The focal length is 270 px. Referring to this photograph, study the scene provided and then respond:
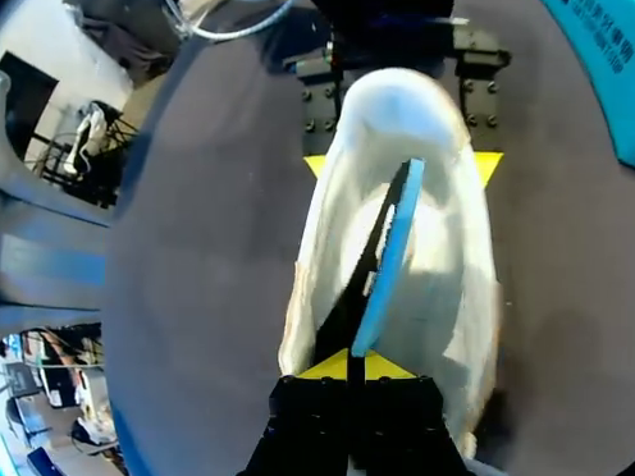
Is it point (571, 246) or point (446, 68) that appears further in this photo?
point (446, 68)

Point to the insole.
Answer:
(400,241)

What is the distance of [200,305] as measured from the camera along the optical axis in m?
0.237

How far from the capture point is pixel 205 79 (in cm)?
32.0

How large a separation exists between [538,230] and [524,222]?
0.046 feet

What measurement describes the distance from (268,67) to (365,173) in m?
0.240

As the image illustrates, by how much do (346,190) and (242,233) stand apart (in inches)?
5.12

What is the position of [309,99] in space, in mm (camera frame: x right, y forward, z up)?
(-8, 149, 85)

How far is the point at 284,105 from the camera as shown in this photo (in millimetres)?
252

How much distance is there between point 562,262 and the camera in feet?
0.460

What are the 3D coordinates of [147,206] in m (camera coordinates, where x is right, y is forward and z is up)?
(-0.221, 0.298, 0.042)

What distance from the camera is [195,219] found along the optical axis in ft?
0.852

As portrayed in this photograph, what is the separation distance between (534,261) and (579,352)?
9.0 cm

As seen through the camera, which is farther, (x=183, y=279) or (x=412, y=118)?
(x=183, y=279)

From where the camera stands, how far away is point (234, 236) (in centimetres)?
23.7

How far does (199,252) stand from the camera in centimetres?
24.9

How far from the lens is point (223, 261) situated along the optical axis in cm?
23.6

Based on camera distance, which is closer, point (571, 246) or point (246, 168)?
point (571, 246)
